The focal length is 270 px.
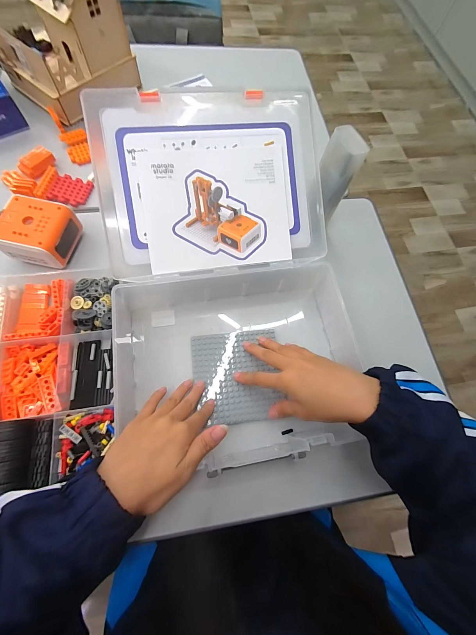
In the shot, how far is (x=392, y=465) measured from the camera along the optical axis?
27.0cm

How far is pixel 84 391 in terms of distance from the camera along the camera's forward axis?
35.9 cm

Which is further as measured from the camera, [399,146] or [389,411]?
[399,146]

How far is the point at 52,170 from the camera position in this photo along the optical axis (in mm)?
462

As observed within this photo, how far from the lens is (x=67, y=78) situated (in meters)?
0.480

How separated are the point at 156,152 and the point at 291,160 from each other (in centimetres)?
18.6

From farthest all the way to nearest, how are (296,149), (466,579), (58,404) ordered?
(296,149)
(58,404)
(466,579)

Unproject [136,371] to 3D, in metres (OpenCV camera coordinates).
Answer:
(-0.146, 0.078, 0.387)

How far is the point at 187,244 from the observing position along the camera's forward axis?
0.368 metres

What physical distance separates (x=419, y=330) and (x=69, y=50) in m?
0.784

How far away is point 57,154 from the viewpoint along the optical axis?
498mm

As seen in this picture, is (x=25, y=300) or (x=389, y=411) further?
(x=25, y=300)

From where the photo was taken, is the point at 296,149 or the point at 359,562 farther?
the point at 296,149

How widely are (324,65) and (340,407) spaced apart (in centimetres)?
208.6

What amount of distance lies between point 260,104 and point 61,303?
0.389m

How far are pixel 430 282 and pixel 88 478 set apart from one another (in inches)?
55.54

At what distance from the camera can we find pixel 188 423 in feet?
0.946

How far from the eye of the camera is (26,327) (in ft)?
1.244

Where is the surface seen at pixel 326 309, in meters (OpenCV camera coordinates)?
(0.138, -0.013, 0.417)

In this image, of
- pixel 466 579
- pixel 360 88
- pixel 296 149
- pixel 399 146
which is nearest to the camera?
pixel 466 579

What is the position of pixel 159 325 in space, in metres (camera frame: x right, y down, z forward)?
(-0.120, 0.013, 0.410)

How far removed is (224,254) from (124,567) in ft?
1.627

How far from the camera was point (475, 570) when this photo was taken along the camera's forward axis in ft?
0.789
